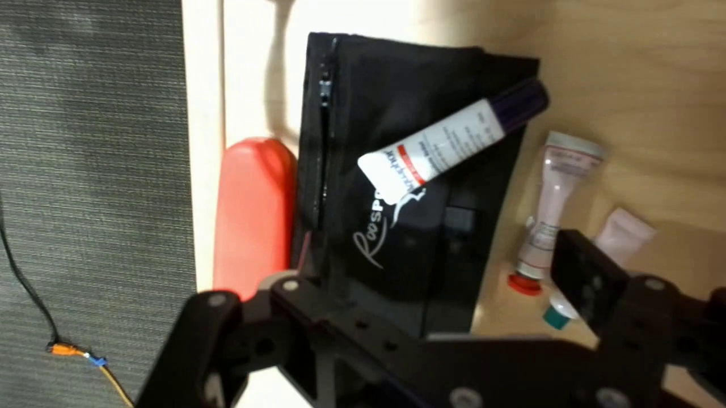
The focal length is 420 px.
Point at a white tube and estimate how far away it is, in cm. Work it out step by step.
Position in the image: (431, 147)
Opposite edges: (371, 184), (547, 101)
Span in the image = √((547 - 371)² + (184 - 101)²) = 195 px
Actual span ≈ 8.3 cm
Depth = focal length · actual span / span in the image = 420 · 8.3 / 195 = 17.9 cm
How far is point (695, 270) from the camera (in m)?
0.213
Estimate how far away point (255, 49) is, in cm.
19.8
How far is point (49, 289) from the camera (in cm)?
116.3
